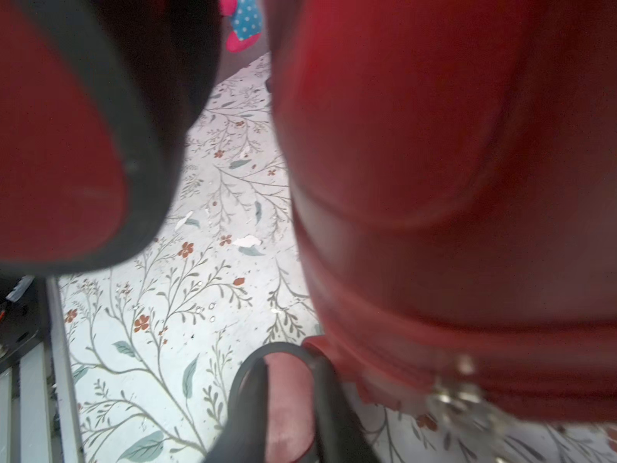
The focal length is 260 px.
which farther the surface at [349, 423] or the surface at [176, 377] ... the surface at [176, 377]
the surface at [211, 360] camera depth ... 7.9 in
estimated depth of the surface at [337, 414] ... 2.7 in
distance from camera to the surface at [183, 362] ... 8.0 in
the surface at [0, 415] camera distance ... 8.0 in
the surface at [97, 377] camera range ... 8.2 in
est. distance the surface at [0, 415] to the surface at [176, 377] ... 6.4 in
